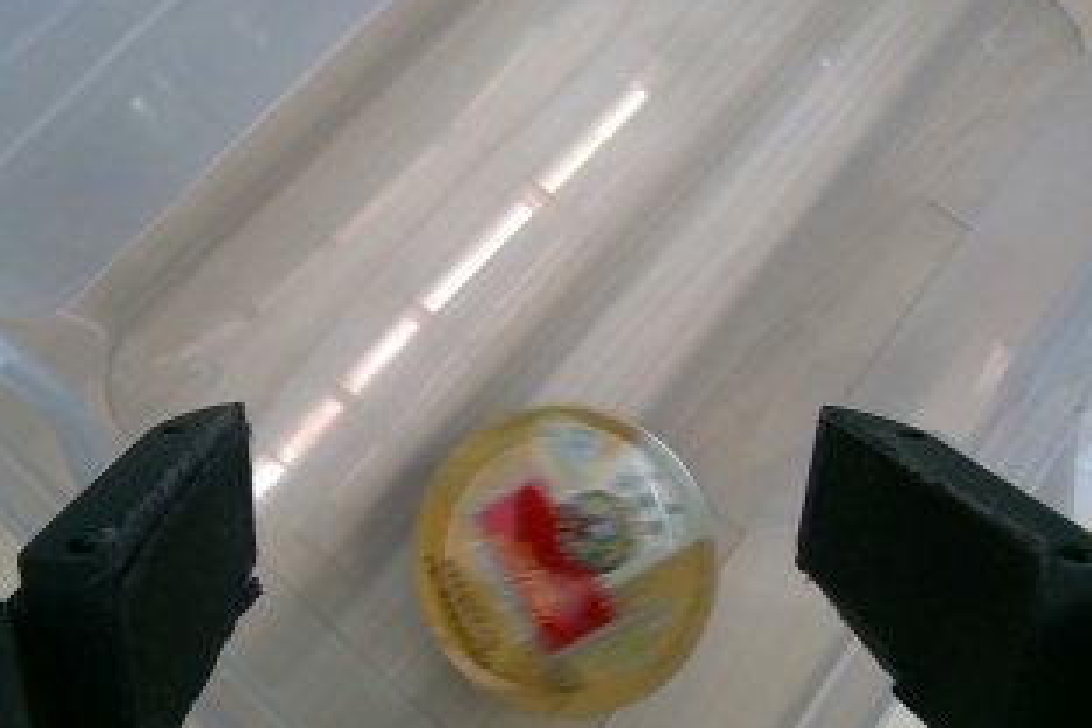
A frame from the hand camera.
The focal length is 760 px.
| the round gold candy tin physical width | 7 centimetres |
